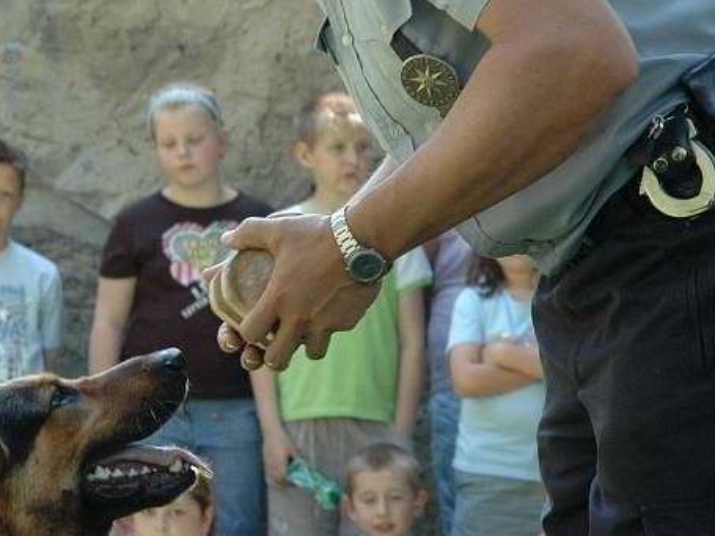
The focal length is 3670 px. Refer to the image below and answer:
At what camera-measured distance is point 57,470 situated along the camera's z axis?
25.6 feet

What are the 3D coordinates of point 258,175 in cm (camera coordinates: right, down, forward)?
(-42, -40, 1568)

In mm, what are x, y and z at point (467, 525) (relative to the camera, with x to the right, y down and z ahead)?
(404, 947, 13467)

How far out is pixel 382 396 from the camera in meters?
14.0

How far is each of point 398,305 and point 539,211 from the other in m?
8.82

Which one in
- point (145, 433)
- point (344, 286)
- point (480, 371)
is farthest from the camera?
point (480, 371)

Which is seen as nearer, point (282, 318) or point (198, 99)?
point (282, 318)

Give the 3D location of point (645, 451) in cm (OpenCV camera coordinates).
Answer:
(41, 26, 522)

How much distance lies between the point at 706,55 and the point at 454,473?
8.60 meters

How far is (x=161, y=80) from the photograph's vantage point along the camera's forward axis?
51.4ft

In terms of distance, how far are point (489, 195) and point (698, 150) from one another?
304mm

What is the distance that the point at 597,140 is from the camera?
5.26 meters

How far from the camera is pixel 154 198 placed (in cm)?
1440

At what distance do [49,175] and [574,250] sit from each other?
10.2 m

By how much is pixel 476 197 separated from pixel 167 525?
24.1 feet

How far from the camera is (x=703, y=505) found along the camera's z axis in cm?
515

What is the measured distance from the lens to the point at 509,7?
16.1ft

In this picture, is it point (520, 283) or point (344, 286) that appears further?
point (520, 283)

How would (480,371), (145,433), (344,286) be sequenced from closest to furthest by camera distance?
1. (344,286)
2. (145,433)
3. (480,371)

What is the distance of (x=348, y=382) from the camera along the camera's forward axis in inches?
548

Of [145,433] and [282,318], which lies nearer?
[282,318]

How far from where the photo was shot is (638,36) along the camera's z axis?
5.30m

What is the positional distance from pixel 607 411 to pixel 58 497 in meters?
2.66
